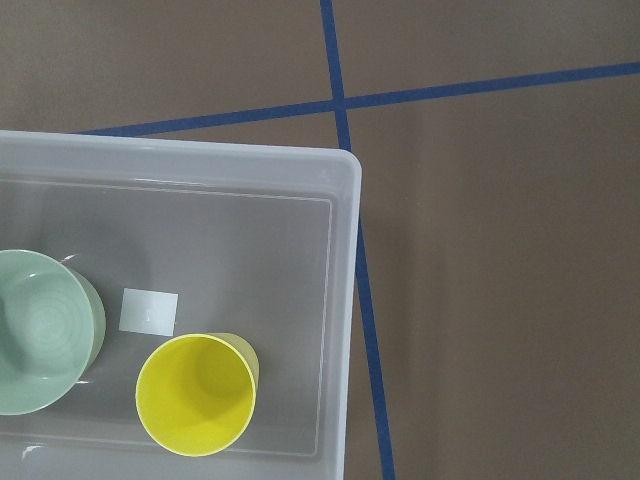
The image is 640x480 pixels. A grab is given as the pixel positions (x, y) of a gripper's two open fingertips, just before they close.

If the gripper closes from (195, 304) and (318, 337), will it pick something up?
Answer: No

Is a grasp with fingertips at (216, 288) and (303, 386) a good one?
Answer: No

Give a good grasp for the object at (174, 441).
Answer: [[187, 327], [260, 411]]

